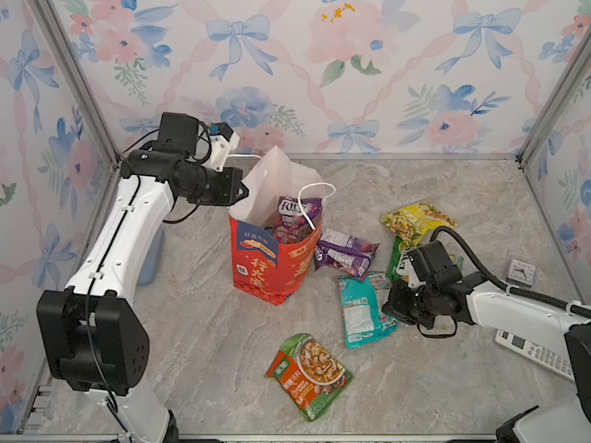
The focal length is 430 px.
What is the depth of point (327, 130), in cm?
120.5
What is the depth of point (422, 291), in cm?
79.0
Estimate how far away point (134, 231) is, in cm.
52.0
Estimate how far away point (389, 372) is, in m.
0.858
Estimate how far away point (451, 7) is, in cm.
94.4
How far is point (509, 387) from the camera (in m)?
0.840
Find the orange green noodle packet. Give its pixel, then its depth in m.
(314, 379), 0.839 m
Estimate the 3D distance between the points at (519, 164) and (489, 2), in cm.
50.7
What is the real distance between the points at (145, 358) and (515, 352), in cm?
72.9
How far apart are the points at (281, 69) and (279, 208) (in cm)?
35.7
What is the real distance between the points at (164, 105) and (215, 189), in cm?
50.8
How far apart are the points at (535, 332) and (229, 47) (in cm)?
84.4
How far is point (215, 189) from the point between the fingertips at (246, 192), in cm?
11.6
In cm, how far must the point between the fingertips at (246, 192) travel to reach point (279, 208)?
12.5
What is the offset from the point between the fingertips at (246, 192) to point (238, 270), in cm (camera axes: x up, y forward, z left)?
-16.0, 4.9, 2.3
